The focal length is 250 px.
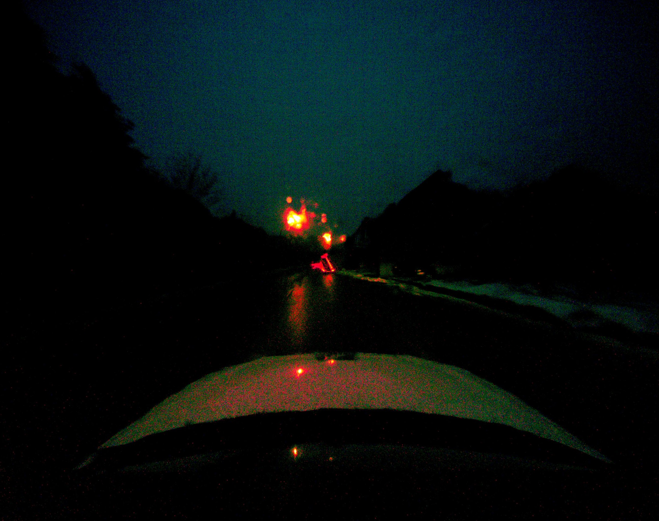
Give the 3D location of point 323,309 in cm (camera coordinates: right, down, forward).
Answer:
(-35, 155, 766)

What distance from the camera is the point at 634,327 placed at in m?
4.98

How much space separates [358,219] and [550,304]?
30042mm

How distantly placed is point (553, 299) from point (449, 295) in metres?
3.15

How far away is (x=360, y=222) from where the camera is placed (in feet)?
117

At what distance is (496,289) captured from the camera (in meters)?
10.2

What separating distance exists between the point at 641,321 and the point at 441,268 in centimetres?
1191

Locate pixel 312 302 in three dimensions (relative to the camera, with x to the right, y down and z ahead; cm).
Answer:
(-81, 160, 928)

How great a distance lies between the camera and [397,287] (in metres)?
14.0

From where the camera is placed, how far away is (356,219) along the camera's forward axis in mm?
36205

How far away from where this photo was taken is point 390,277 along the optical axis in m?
20.3

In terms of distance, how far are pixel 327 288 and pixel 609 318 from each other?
1053 centimetres

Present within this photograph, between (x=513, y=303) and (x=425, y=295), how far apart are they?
3302 mm

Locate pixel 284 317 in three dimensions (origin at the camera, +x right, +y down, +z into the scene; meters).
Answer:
(-1.38, 1.59, 6.79)

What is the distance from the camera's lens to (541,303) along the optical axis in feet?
24.0

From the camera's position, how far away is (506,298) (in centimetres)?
851

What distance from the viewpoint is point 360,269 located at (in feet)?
100

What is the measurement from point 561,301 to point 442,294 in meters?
3.78
